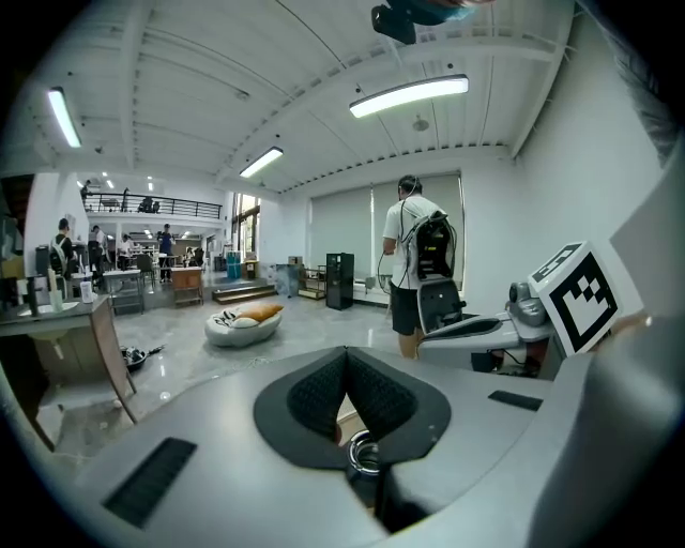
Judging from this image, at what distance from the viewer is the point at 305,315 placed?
2.622m

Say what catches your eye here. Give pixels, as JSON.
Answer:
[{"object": "teapot", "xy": [364, 453]}]

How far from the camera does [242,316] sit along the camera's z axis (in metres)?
1.536

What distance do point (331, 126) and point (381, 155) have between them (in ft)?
3.803

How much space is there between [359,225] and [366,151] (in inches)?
58.58

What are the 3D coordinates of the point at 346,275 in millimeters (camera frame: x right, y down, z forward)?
(76, 106, 3025)

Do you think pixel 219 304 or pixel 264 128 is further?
pixel 219 304

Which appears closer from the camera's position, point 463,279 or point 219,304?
point 463,279

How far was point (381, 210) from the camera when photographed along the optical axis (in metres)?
3.154

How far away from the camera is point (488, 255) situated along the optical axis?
2.085 meters

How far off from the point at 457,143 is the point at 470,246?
1.780m

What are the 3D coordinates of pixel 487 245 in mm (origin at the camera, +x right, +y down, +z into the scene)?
(2349, -394, 2086)

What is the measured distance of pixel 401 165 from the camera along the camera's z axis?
102.72 inches

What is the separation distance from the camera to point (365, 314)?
107.50 inches

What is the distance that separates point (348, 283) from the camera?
310.7 cm

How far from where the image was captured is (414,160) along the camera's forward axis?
8.121 ft

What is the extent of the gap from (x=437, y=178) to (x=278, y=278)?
4.145 m

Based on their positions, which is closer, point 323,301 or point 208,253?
point 323,301
